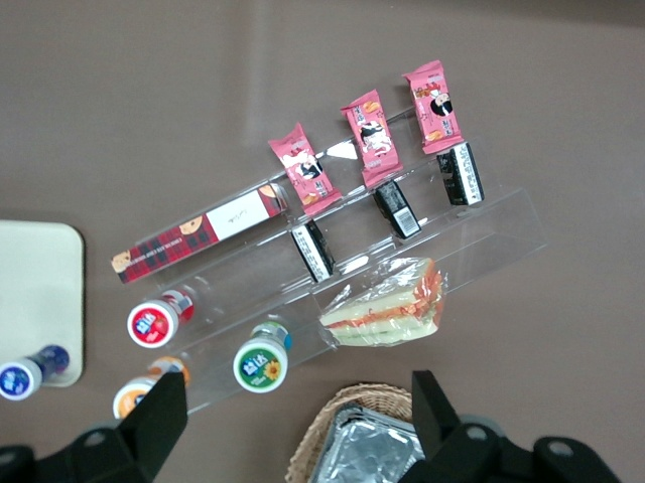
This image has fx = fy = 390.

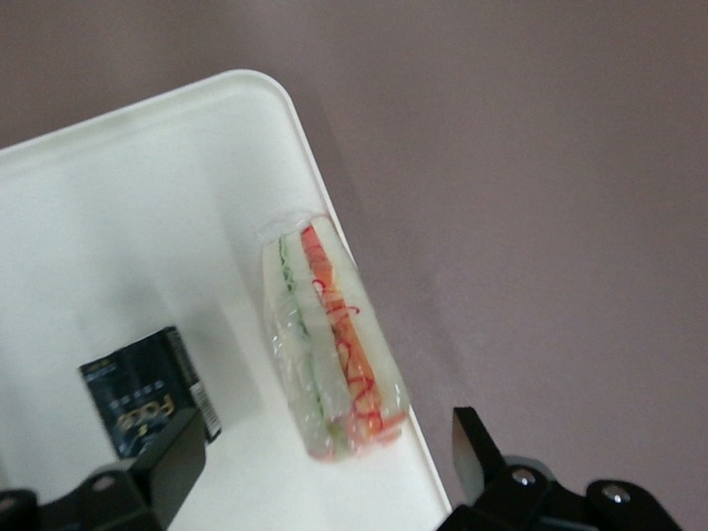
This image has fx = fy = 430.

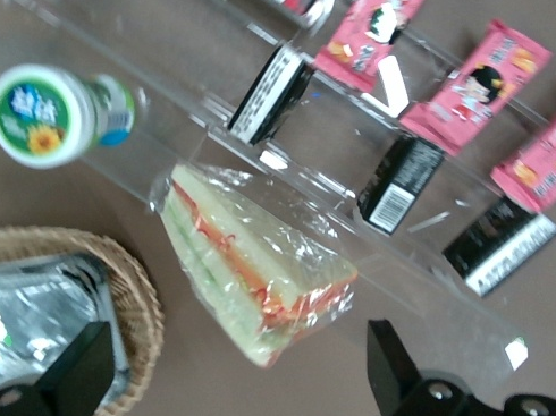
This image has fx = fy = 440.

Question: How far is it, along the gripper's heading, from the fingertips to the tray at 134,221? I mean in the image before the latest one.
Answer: approx. 13.6 centimeters

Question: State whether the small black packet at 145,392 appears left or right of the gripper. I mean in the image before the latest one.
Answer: left

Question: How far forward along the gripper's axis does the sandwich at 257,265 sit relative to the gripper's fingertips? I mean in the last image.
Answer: approx. 9.1 centimeters

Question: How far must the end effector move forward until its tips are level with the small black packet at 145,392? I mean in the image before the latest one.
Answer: approx. 8.8 centimeters

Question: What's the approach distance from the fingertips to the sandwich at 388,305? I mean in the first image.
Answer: approx. 24.1 centimeters

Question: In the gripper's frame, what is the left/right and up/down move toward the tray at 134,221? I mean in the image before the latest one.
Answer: left by 14.0 centimeters and up by 6.6 centimeters

